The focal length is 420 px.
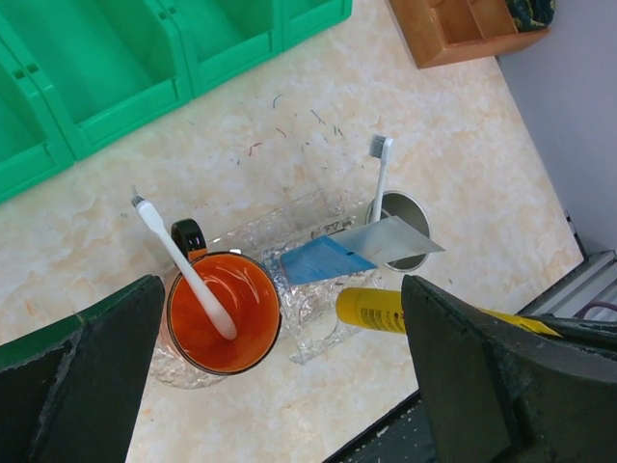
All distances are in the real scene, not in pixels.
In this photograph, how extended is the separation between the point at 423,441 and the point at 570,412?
45.6 centimetres

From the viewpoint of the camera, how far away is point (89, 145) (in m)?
0.33

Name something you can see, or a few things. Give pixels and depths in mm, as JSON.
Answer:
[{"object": "silvery-white toothpaste", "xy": [390, 240], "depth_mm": 281}, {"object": "yellow toothpaste", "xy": [376, 309], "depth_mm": 274}]

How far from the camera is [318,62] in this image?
0.51 m

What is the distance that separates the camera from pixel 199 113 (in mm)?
416

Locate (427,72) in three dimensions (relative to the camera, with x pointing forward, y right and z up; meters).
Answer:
(0.595, 0.166, 0.223)

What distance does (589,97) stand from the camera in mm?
677

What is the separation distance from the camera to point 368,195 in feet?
1.64

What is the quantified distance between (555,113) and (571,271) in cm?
26.5

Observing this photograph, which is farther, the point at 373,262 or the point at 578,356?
the point at 373,262

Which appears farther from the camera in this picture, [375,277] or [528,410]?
[375,277]

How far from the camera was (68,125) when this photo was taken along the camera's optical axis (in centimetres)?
30.5

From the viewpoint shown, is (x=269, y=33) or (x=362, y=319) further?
(x=269, y=33)

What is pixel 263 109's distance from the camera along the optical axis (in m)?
0.45

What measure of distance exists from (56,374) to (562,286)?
70.9 cm

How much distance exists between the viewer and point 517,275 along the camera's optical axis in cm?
59.8

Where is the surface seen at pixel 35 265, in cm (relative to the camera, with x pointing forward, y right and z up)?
(32.1, -22.2, -2.8)

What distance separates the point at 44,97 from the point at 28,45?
0.11 m
